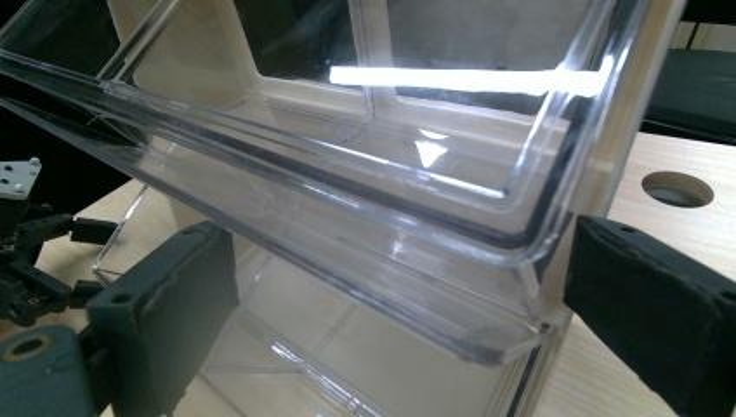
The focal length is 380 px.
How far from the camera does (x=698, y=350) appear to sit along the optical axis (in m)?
0.061

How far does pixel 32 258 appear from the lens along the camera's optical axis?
349mm

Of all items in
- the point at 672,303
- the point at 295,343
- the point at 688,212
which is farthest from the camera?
the point at 688,212

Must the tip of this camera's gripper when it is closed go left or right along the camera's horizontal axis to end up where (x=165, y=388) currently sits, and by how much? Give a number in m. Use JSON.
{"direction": "left", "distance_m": 0.044}

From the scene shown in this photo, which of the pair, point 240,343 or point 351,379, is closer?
point 351,379

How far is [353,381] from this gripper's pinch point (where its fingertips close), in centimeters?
17.0

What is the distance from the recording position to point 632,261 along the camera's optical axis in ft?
0.238

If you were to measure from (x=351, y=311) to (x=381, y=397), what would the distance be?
0.066 m

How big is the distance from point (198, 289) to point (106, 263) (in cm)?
38.5

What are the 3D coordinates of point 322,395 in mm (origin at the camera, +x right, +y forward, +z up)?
(-29, 242, -120)

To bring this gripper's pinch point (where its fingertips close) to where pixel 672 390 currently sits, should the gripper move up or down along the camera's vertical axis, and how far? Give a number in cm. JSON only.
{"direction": "down", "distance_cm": 2.5}

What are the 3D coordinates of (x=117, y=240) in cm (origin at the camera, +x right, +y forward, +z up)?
(-26.9, 40.4, -3.5)

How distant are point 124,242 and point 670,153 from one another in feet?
1.851

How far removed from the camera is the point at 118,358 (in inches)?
2.37

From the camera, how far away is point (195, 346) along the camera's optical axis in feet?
0.246

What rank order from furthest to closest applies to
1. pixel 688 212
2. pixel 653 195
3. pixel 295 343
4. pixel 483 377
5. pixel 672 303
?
pixel 653 195, pixel 688 212, pixel 295 343, pixel 483 377, pixel 672 303

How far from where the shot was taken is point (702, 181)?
1.084ft

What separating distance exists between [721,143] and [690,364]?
1.030 meters

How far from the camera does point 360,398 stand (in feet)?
0.774

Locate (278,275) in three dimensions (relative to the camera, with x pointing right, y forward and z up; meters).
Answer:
(-0.076, 0.323, -0.058)

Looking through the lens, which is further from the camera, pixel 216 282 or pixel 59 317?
pixel 59 317

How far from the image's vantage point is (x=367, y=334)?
0.268 m

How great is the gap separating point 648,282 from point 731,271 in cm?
27.7

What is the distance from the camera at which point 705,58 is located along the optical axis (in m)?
0.999

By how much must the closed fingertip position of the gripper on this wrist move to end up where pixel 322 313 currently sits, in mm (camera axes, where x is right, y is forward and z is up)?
(-43, 175, -74)

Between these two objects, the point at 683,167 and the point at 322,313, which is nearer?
the point at 322,313

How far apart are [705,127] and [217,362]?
1.033m
